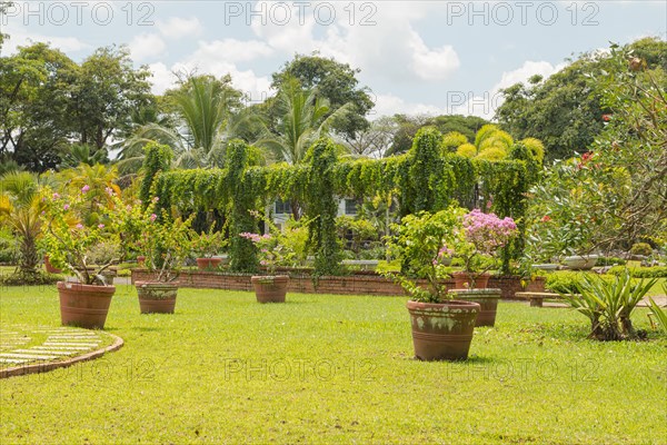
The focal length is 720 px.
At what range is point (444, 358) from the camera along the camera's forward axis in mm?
7895

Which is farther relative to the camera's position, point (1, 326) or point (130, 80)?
point (130, 80)

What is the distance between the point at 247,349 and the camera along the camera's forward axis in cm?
862

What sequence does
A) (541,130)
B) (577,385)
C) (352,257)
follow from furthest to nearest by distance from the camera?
(541,130) > (352,257) > (577,385)

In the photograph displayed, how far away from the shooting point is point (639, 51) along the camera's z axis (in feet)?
129

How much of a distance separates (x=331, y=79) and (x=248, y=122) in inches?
458

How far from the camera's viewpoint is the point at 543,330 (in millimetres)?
11016

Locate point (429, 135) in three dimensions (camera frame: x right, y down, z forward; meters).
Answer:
(2.52, -2.28, 18.89)

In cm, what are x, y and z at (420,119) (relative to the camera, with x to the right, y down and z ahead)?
(639, -753, 5281)

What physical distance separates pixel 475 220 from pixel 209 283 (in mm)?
10107

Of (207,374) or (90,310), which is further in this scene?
(90,310)

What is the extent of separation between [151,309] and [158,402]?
7.57m

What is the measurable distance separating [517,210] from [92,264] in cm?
1578

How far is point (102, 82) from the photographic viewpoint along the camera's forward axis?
45.0 meters

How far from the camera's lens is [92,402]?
225 inches

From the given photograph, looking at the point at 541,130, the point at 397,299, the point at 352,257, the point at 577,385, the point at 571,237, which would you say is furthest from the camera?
the point at 541,130

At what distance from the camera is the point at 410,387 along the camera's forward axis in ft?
21.1

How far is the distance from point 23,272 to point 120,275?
773cm

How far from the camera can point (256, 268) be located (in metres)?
22.3

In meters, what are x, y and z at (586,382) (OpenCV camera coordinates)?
(2.39, 1.51, 6.81)

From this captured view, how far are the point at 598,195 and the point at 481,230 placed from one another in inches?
251

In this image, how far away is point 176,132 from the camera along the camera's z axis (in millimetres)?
37969

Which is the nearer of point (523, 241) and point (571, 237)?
point (571, 237)
